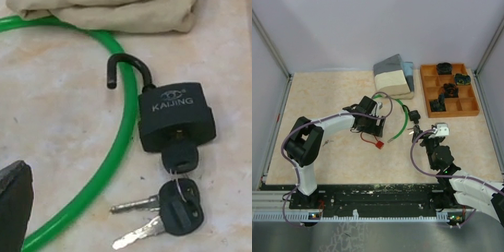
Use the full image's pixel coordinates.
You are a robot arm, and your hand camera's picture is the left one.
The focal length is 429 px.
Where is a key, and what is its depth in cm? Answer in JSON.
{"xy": [181, 156], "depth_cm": 30.3}
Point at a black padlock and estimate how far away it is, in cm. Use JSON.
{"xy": [176, 116], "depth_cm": 31.7}
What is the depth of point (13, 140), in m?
0.358
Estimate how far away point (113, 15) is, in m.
0.414
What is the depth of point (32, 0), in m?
0.419
